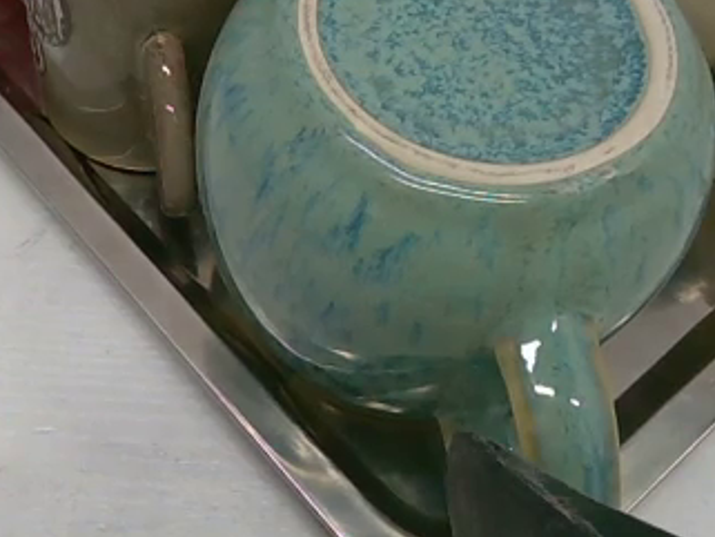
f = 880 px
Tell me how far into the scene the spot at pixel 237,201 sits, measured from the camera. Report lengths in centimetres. 16.9 cm
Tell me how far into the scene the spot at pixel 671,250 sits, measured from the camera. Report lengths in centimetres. 17.2 cm
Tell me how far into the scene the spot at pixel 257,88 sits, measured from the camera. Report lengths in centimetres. 16.3 cm
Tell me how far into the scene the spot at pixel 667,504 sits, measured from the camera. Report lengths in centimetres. 21.8 cm
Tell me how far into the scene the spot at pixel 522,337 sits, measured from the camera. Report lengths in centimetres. 16.0 cm
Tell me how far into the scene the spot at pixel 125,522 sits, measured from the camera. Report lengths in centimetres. 19.5 cm
